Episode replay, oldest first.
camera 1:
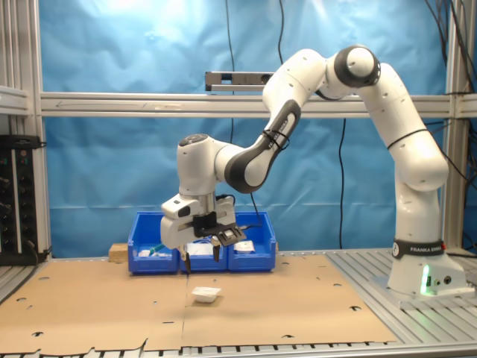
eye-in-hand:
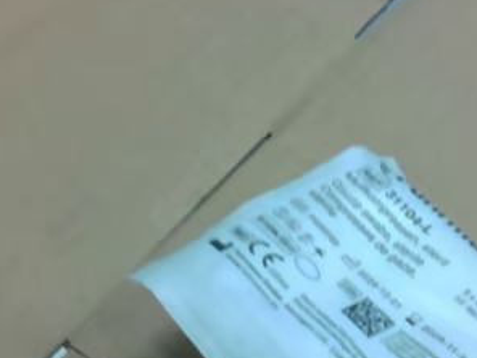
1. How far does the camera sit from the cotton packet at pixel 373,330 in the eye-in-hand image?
7.5 inches.
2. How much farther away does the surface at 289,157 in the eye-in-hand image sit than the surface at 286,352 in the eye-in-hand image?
3.0 inches.
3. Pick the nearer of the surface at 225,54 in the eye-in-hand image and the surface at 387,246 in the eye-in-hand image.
The surface at 387,246 in the eye-in-hand image.
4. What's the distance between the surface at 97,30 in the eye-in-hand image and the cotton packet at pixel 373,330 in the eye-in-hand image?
5.1 inches.
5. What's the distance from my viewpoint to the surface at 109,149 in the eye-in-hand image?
9.9 inches.
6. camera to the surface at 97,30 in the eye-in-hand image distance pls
11.0 inches.
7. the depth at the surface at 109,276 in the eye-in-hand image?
8.9 inches.
